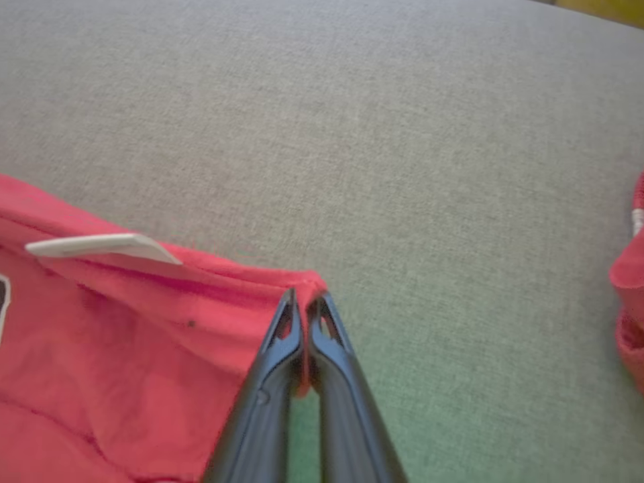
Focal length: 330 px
> Can you tell if pixel column 632, row 304 is closer to the camera than pixel column 158, row 200? Return a boolean.
true
> From where this photo was taken, how far away is pixel column 72, row 214, in cm? A rough figure will do. Digits only.
15
> Which has the lower depth value, pixel column 214, row 42 or pixel column 361, row 213?
pixel column 361, row 213
> Please compute the straight-line distance between pixel column 72, row 214 and pixel column 214, row 42. [cm] A rough figure will do. Digits only.
15
> depth from camera for pixel column 292, row 72
[cm] A rough figure will do. Digits only.
21
> I need to know if pixel column 510, row 66 is closer than 11 cm to the camera. Return a boolean.
false
